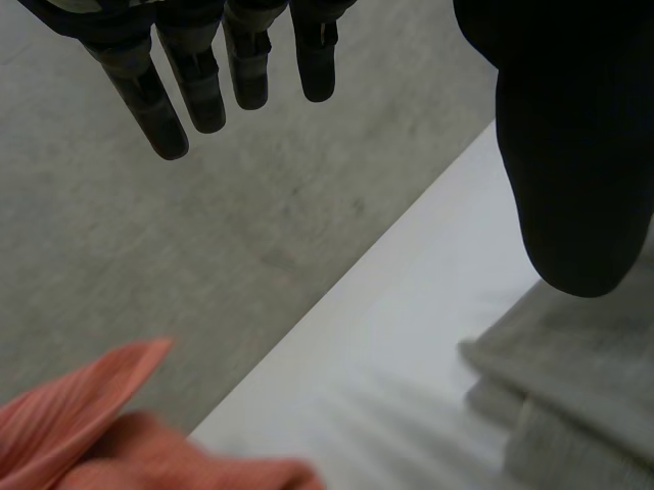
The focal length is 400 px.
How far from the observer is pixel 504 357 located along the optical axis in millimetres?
292

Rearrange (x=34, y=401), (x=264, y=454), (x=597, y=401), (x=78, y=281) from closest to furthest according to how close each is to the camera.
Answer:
(x=597, y=401), (x=34, y=401), (x=264, y=454), (x=78, y=281)

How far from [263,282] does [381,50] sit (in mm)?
502

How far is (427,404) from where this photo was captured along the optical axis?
30.7 centimetres

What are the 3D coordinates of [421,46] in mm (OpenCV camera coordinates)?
(191, -413, 814)

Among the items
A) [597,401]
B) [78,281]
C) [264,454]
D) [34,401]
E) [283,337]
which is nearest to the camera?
[597,401]

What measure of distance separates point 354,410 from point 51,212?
18.93 inches

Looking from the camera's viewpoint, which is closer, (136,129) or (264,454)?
(264,454)

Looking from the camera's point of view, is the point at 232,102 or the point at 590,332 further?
the point at 232,102

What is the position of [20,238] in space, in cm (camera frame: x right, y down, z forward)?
(-40.7, -1.3, 52.7)

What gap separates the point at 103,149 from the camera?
57.2 cm

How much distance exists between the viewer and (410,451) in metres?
0.281

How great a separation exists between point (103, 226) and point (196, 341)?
215 mm

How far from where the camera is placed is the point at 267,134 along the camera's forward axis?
67.3 centimetres

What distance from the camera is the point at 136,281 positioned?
58.0 cm

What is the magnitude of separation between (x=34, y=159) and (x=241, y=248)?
30.5 centimetres

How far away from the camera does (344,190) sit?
72.7 centimetres

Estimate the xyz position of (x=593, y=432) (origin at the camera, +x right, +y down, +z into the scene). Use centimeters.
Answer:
(14.0, 9.7, 20.9)

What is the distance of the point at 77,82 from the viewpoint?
1.846 ft

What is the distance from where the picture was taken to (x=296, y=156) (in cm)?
69.2

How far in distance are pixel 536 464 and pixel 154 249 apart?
0.541m

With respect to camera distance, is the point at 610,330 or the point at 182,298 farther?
the point at 182,298
